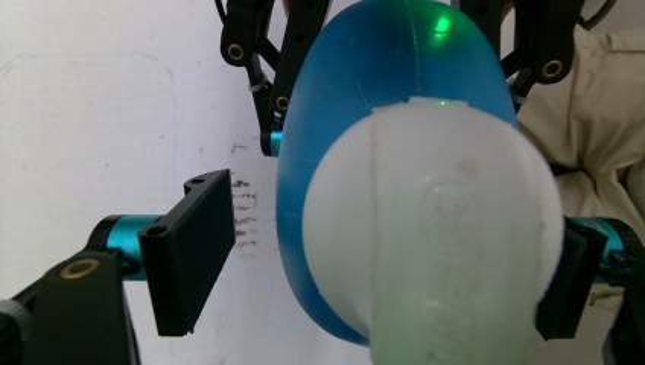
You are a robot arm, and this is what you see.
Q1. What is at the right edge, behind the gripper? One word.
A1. Fabric

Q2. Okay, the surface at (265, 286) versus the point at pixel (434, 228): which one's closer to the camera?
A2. point at pixel (434, 228)

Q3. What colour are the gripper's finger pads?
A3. The gripper's finger pads are black.

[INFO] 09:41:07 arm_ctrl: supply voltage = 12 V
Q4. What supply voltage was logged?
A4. The logged supply voltage was 12 V.

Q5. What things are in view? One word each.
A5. Bottle, grippers, fabric, table

